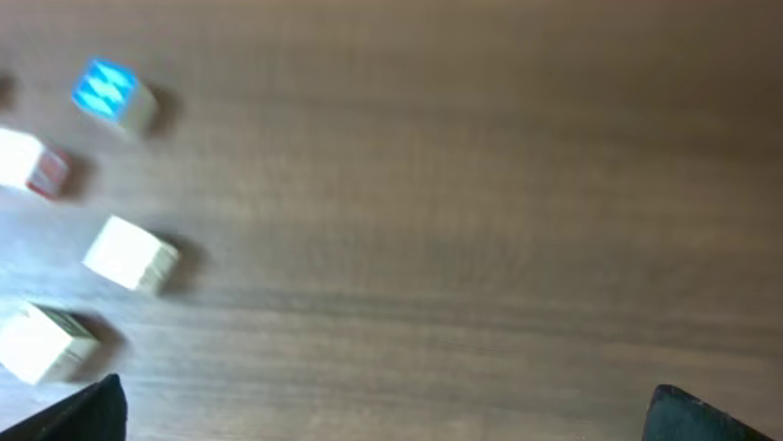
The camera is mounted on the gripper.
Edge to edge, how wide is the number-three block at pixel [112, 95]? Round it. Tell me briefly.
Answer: The breadth of the number-three block at pixel [112, 95] is about 3 cm.
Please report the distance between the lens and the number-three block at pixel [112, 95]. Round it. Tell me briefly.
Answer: The z-distance from the camera to the number-three block at pixel [112, 95] is 32 cm.
